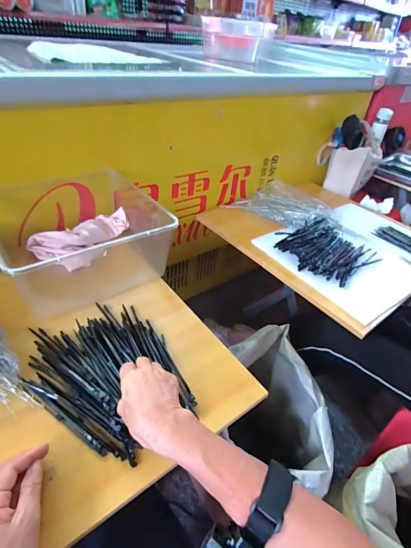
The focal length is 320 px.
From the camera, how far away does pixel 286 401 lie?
0.80 m

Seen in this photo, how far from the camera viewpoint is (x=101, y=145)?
0.99 meters

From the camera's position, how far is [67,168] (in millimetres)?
996

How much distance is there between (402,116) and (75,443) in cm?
177.5

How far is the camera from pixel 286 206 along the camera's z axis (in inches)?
40.00

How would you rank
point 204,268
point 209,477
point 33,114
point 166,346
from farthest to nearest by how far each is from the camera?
point 204,268
point 33,114
point 166,346
point 209,477

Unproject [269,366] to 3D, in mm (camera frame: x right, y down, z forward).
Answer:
(171, 246, 840)

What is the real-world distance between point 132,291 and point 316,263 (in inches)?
18.42

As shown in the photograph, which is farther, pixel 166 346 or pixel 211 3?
pixel 211 3

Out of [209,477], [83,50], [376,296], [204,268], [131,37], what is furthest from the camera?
[131,37]

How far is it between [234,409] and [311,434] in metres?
0.29

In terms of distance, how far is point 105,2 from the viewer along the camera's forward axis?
5.436ft

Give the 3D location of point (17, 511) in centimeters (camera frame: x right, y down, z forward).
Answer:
(-18.7, 23.6, 31.9)

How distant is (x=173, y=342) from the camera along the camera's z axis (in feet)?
1.84

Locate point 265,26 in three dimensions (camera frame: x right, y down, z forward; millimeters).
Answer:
(268, -1113, 1404)

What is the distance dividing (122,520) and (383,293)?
69.2cm

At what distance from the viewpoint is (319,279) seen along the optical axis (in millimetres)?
787

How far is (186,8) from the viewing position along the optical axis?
2.02 m

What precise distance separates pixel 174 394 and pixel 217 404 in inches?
5.29

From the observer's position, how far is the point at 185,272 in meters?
1.27

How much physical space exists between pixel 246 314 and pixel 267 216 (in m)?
0.40

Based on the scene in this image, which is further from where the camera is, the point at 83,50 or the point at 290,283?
the point at 83,50

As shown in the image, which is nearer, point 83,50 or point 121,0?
point 83,50
